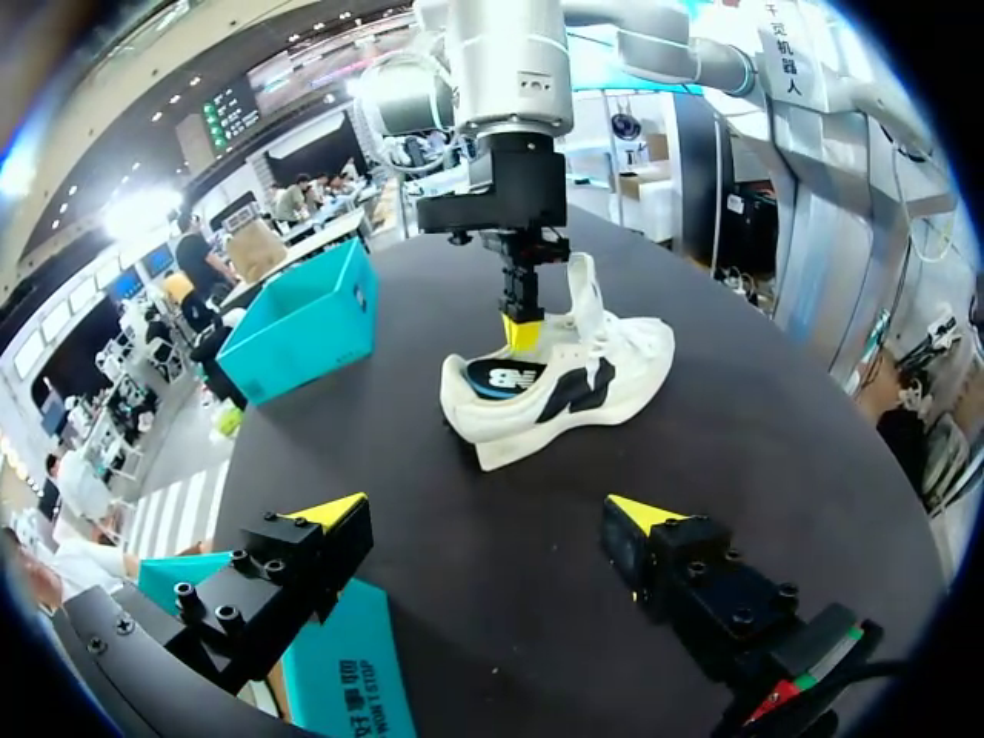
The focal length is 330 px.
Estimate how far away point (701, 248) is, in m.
1.78
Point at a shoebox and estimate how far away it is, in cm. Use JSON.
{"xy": [309, 323], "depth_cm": 48.8}
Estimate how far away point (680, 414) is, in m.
0.33
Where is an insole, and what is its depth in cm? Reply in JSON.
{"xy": [494, 377], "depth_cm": 31.7}
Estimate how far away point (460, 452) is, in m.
0.37
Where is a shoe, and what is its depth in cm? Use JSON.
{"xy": [595, 368], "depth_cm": 31.1}
